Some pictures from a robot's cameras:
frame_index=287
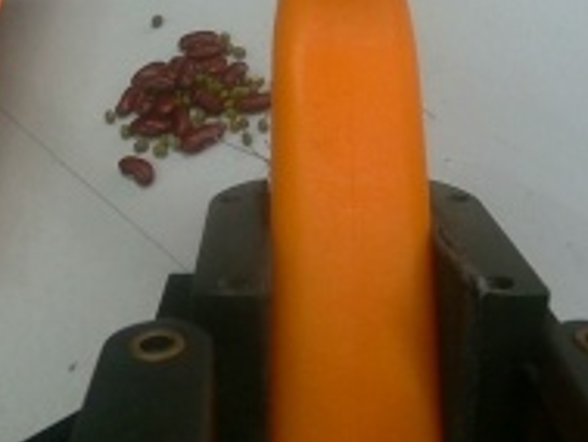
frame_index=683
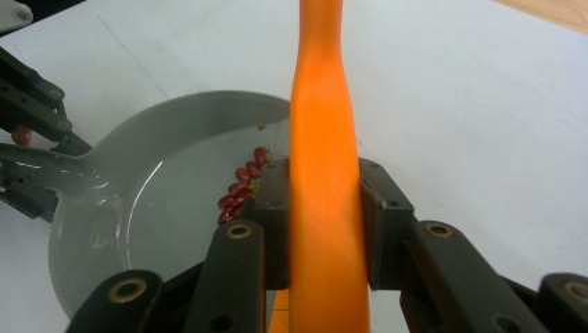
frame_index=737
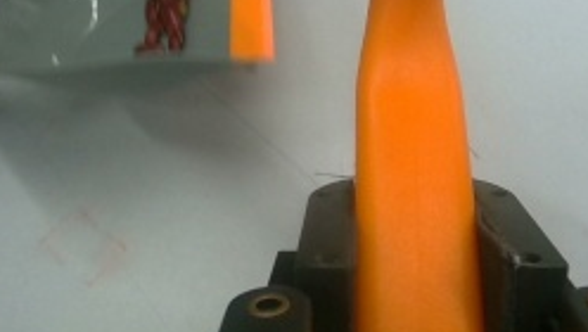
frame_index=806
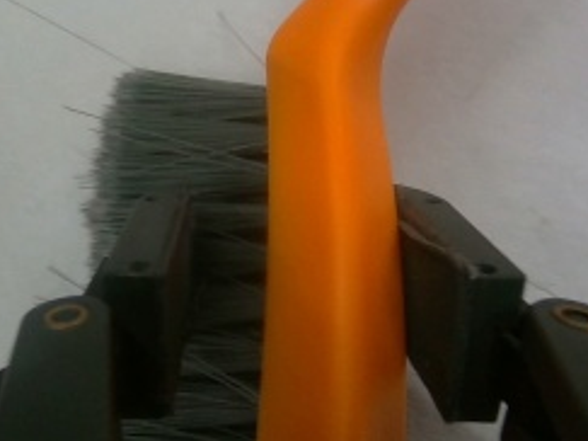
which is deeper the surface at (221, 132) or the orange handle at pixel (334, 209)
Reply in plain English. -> That's the surface at (221, 132).
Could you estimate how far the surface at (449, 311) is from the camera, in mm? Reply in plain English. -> 76 mm or so.
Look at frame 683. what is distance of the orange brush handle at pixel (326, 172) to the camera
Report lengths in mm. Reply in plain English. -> It's roughly 91 mm from the lens.
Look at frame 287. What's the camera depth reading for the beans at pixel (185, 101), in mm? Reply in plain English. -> About 260 mm.
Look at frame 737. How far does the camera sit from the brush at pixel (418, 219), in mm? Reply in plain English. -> Roughly 87 mm.
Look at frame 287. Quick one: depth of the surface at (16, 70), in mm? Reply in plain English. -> It's roughly 282 mm from the lens.
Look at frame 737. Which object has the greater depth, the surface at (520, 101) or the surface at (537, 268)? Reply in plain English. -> The surface at (520, 101), by depth.
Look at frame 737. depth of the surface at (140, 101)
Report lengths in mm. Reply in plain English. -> Its depth is about 314 mm.
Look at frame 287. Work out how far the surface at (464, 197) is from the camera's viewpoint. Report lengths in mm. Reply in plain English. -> It's 104 mm away.
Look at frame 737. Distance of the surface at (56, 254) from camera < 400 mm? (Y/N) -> Y
